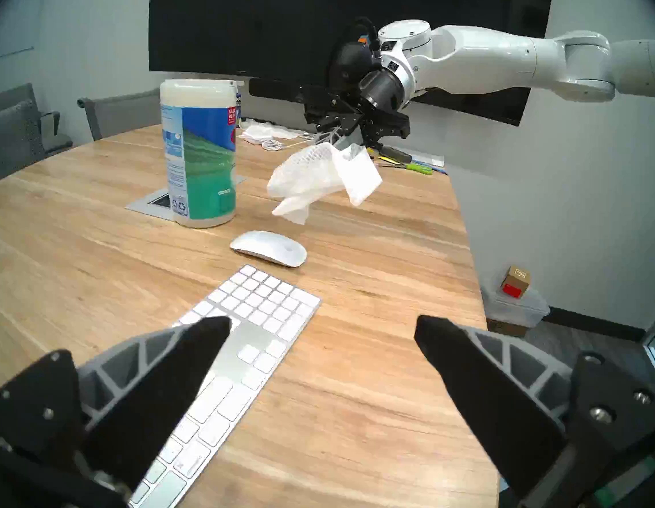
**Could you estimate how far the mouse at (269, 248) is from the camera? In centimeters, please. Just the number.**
39.2

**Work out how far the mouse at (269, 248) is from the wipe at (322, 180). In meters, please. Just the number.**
0.147

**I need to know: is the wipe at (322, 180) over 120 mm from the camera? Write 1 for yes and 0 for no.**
1

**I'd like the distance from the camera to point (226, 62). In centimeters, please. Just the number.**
107.9

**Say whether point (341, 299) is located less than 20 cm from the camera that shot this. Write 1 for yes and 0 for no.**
0

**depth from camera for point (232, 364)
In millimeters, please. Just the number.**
249

